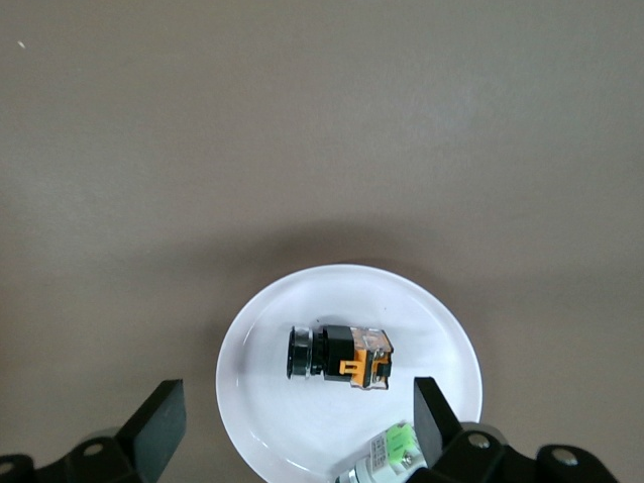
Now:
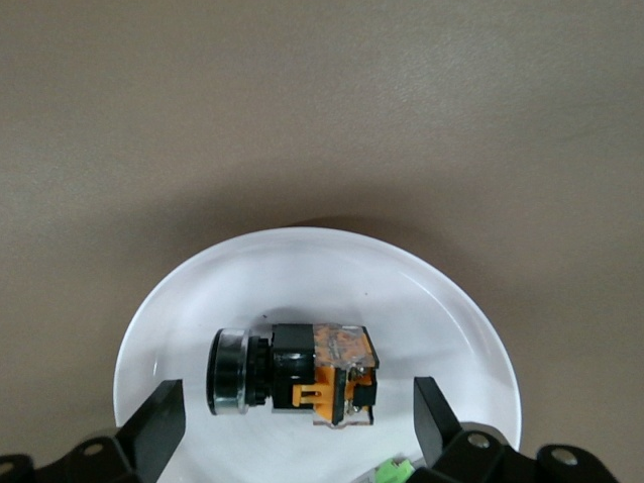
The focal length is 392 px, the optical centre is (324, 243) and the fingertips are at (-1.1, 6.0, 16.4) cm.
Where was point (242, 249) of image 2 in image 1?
[307, 276]
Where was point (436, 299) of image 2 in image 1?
[430, 313]
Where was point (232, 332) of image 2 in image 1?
[302, 328]
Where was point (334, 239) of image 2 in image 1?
[367, 273]
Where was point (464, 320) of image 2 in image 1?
[447, 327]
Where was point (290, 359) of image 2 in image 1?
[339, 345]
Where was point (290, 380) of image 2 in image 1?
[339, 357]
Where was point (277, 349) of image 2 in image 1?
[330, 339]
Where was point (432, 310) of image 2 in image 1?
[427, 320]
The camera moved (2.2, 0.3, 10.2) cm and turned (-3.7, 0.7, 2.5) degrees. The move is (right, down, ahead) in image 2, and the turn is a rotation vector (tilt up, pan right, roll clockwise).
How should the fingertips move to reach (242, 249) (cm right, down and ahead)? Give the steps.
In image 1: (307, 276)
Lens distortion: small
With the camera's turn undone = (307, 276) rotated by (3.7, -0.7, -2.5) degrees = (303, 251)
Parallax in x = 303 - 242 = 61 px
Pixels from centre = 303 - 324 = -21 px
Depth = (focal length * move right - pixels from centre * move ahead) / parallax = (392 * 2.2 - (-21) * 10.2) / 61 = (862.4 - (-214.2)) / 61 = 1076.6 / 61 = 17.6 cm
Right of the camera = (x - centre x) * depth / focal length = (242 - 324) * 17.6 / 392 = -3.7 cm
Down from the camera = (y - centre y) * depth / focal length = (249 - 243) * 17.6 / 392 = 0.3 cm
Offset = (right, down, depth) - fingertips = (-3.7, 0.3, 17.6) - (-1.1, 6.0, 16.4) = (-2.6, -5.7, 1.2) cm
If I closed now, would that point be between the fingertips? no
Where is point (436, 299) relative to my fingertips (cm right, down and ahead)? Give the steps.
In image 1: (430, 313)
Lens distortion: small
With the camera's turn undone = (430, 313) rotated by (3.7, -0.7, -2.5) degrees = (426, 282)
Parallax in y = 282 - 299 = -17 px
Pixels from centre = 282 - 243 = 39 px
Depth = (focal length * move down - pixels from centre * move ahead) / parallax = (392 * 0.3 - 39 * 10.2) / (-17) = (117.6 - 397.8) / (-17) = -280.2 / (-17) = 16.5 cm
Right of the camera = (x - centre x) * depth / focal length = (436 - 324) * 16.5 / 392 = 4.7 cm
Down from the camera = (y - centre y) * depth / focal length = (299 - 243) * 16.5 / 392 = 2.4 cm
Offset = (right, down, depth) - fingertips = (4.7, 2.4, 16.5) - (-1.1, 6.0, 16.4) = (5.8, -3.6, 0.1) cm
If I closed now, would that point be between the fingertips? no
